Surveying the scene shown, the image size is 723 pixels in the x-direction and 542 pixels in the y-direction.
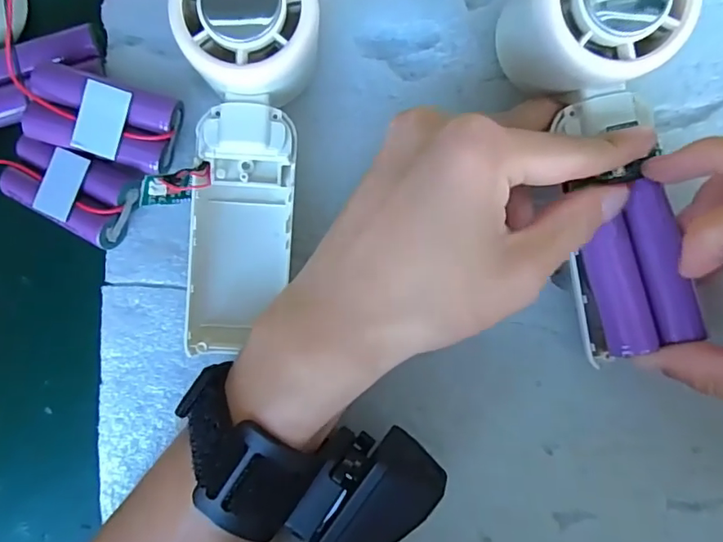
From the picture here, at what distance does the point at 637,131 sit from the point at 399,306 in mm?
109

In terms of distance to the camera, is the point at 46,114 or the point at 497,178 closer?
the point at 497,178

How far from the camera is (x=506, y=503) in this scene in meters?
0.23

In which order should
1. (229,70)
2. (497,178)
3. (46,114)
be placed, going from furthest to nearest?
(46,114) → (229,70) → (497,178)

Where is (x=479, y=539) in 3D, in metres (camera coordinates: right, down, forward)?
(0.050, 0.114, 0.234)

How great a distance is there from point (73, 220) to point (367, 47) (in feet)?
0.52

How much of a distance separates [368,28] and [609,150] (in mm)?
122

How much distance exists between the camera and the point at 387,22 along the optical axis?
247 mm

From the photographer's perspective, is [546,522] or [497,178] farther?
[546,522]

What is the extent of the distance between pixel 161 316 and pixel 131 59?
0.12m

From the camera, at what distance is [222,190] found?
22.4 cm

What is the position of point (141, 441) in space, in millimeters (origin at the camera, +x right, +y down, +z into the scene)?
(-101, 78, 239)

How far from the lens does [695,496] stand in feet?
0.76

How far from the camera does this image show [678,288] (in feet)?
0.70

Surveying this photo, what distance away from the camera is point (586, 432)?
23.6 cm

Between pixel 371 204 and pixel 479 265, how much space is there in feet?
0.14

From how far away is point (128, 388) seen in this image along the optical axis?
0.790 feet

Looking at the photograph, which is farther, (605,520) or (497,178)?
(605,520)

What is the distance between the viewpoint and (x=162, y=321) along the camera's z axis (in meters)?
0.24

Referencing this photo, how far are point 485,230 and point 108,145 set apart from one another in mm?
167

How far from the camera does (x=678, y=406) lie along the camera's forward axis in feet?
0.77

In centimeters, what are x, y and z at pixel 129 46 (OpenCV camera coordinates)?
(-11.2, -10.9, 24.4)

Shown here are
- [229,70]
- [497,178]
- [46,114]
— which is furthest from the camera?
[46,114]
